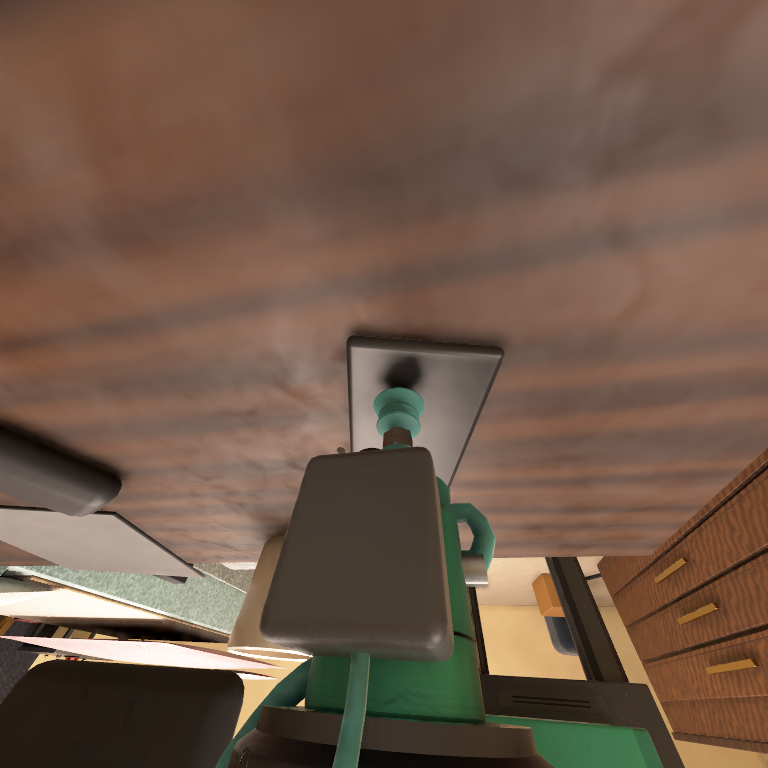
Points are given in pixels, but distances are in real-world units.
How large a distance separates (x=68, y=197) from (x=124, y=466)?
207mm

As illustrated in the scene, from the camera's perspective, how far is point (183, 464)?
217mm

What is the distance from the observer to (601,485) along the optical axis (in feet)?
0.673

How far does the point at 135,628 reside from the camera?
2.029m

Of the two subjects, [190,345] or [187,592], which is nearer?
[190,345]

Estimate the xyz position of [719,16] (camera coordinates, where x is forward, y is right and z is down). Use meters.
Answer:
(0.067, 0.082, -0.090)

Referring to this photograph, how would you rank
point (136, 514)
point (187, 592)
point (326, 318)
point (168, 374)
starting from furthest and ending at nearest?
point (187, 592) > point (136, 514) > point (168, 374) > point (326, 318)

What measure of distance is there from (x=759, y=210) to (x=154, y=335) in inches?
9.75

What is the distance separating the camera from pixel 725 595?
121.7 centimetres

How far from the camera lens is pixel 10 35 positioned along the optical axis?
0.076 metres

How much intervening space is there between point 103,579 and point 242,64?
2.124 meters

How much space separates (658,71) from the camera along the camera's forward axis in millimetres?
74

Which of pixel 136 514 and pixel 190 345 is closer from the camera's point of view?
pixel 190 345

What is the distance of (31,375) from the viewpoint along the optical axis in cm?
16.1

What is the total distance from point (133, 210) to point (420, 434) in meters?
0.162

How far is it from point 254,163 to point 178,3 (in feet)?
0.110

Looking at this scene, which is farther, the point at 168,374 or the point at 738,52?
the point at 168,374

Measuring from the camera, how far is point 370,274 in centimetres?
11.3

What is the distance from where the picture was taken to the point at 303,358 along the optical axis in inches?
5.62

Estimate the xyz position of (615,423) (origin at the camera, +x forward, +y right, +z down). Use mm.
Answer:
(162, 136, 23)

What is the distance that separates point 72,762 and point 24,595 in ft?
4.006

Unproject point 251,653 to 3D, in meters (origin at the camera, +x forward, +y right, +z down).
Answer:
(0.276, -0.133, 0.270)

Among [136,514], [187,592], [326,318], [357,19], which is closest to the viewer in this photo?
[357,19]
